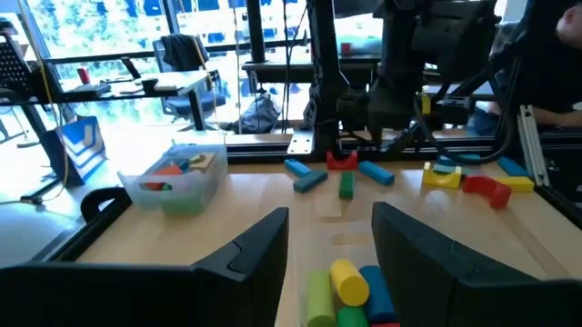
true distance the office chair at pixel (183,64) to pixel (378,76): 2.97 m.
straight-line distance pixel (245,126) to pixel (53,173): 1.85 m.
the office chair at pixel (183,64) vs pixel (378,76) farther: The office chair at pixel (183,64).
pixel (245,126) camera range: 3.11 m.
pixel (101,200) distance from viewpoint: 0.52 m.
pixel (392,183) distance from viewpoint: 0.55 m.
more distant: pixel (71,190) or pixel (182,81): Pixel (71,190).
